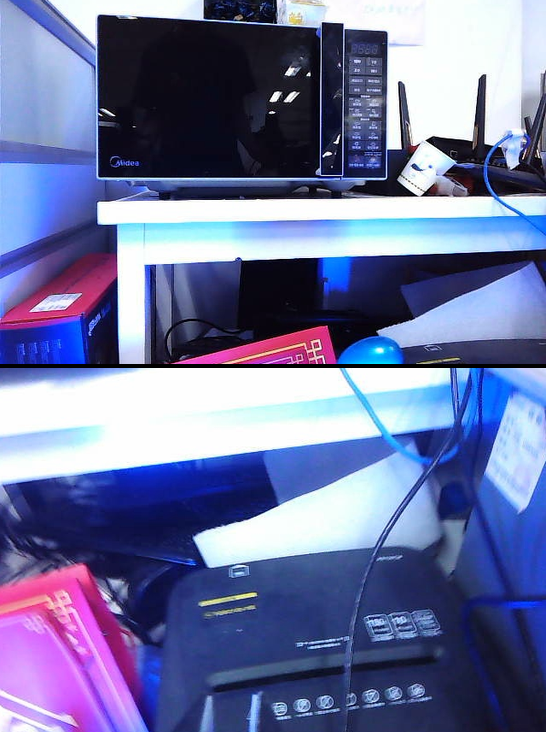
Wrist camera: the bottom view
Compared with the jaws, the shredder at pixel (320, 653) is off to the right.
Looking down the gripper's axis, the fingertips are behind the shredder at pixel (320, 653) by 231 mm.
